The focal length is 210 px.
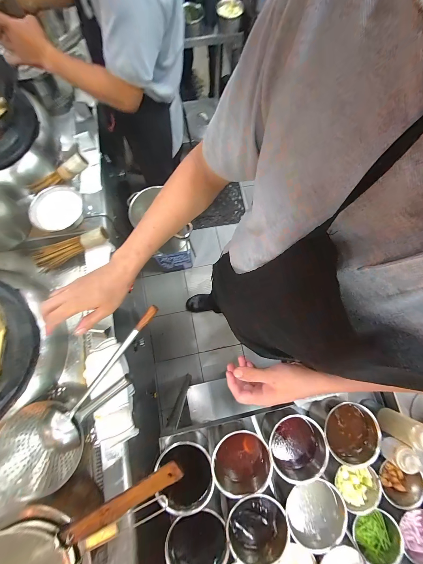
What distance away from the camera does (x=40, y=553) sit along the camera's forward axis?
0.45m

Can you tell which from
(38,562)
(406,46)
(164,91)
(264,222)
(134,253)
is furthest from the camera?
(164,91)

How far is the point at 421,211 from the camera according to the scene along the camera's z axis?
13.5 centimetres

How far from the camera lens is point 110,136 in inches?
42.95

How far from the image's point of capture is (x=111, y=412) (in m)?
0.61

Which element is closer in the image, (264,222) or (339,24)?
(339,24)

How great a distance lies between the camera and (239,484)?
566 mm

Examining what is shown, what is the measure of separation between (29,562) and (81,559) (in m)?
0.11

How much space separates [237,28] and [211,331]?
1634mm

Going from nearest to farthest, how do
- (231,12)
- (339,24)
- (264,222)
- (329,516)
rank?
(339,24)
(264,222)
(329,516)
(231,12)

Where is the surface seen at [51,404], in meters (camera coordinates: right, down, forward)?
(-0.466, 0.358, 0.608)

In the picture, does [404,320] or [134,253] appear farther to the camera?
[134,253]

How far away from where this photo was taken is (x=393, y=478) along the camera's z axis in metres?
0.61

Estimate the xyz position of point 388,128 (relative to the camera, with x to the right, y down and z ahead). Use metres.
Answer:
(0.115, -0.099, 0.135)

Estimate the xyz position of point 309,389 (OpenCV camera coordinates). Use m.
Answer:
(0.151, 0.166, 0.321)

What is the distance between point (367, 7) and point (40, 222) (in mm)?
829

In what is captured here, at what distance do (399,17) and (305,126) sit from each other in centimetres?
6.8

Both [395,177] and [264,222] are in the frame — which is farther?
[264,222]

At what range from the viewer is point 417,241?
0.454 feet

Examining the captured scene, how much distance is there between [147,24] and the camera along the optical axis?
0.50m

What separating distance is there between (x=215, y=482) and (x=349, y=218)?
2.200 feet

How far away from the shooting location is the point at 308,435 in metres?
0.63

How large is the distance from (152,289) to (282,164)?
4.568 ft
